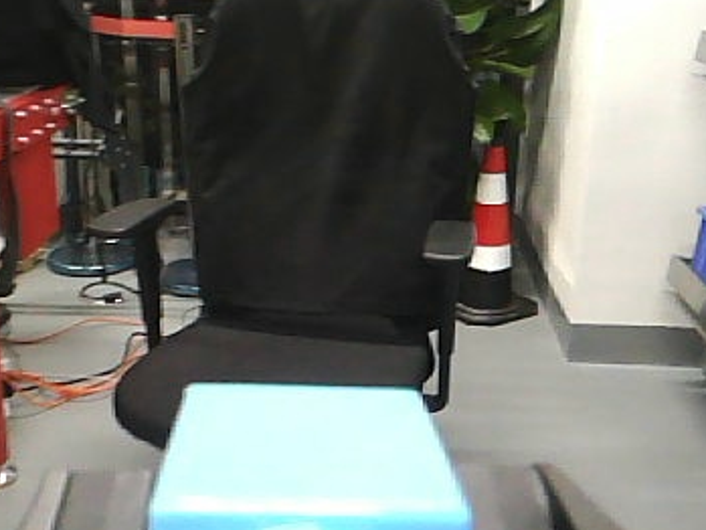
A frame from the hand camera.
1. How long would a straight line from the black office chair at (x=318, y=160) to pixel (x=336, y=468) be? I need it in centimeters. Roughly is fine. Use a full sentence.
The direct distance between the black office chair at (x=318, y=160) and pixel (x=336, y=468) works out to 181 cm.
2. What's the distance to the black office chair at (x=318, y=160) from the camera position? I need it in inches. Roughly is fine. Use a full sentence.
The distance from the camera to the black office chair at (x=318, y=160) is 74 in.
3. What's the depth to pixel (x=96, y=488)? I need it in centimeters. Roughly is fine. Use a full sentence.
From where the picture was taken, pixel (x=96, y=488) is about 10 cm away.
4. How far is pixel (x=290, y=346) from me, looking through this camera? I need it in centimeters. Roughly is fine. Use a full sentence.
The camera is separated from pixel (x=290, y=346) by 180 cm.
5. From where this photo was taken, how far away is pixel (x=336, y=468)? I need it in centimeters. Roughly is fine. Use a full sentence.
Measured from the camera, pixel (x=336, y=468) is 9 cm away.
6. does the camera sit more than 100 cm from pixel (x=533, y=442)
Yes
